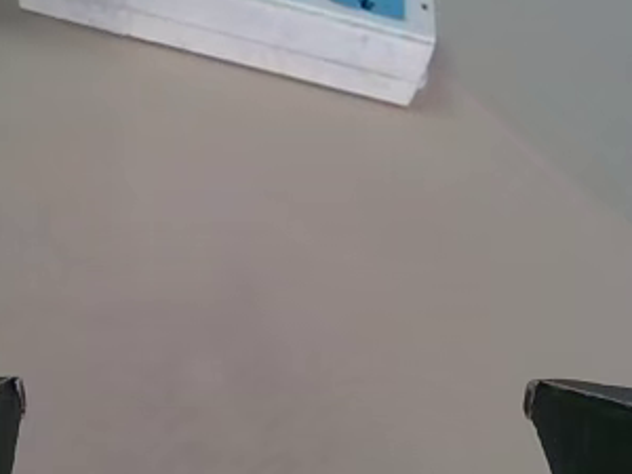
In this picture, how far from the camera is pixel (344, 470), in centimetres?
roughly 26.0 centimetres

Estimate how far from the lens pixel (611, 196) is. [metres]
roughly 0.411 metres

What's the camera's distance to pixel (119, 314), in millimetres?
roughly 271 millimetres

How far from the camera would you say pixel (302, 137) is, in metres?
roughly 0.365 metres

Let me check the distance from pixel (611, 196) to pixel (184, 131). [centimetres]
roughly 20.4 centimetres

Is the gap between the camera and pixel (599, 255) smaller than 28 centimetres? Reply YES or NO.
NO

